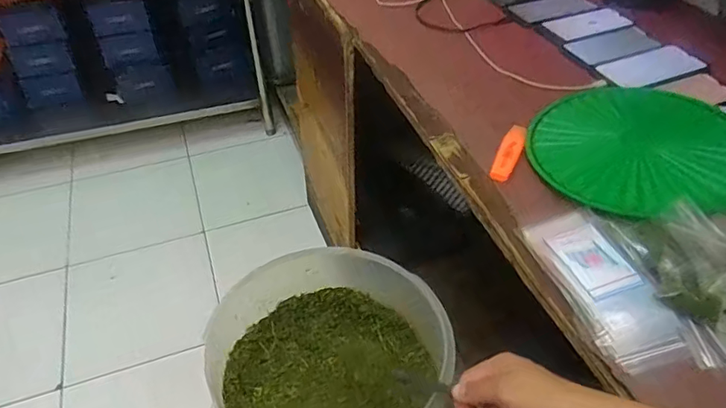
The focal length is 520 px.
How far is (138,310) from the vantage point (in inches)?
60.55

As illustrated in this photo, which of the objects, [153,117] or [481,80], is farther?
[153,117]

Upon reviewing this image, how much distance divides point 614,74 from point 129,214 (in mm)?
1658

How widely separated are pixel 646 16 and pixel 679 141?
50.7 cm

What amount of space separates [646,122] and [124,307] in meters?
1.429

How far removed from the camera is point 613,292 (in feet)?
1.609

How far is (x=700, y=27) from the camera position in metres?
0.984

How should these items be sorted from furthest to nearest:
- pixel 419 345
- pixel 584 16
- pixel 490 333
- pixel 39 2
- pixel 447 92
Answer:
pixel 39 2
pixel 490 333
pixel 584 16
pixel 447 92
pixel 419 345

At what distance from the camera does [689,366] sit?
1.486ft

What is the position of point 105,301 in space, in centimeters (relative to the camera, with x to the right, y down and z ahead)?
(-75.1, 28.3, 150.3)

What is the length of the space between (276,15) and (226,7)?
18.7 cm

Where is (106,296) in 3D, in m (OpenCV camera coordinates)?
(-0.752, 0.272, 1.511)

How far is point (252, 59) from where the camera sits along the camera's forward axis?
72.37 inches

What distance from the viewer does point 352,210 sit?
1.187 metres

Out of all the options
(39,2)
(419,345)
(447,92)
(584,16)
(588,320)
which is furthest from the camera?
(39,2)

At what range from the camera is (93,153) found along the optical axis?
1949 mm

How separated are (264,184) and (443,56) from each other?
4.482 ft

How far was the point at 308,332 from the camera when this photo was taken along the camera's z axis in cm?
63.6

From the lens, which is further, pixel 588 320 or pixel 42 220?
pixel 42 220

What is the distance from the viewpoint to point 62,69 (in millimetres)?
1861

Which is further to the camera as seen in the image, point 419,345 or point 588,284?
point 419,345

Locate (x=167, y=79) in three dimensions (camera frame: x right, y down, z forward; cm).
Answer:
(-72.8, -46.5, 192.0)

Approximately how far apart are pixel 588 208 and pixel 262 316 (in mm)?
398
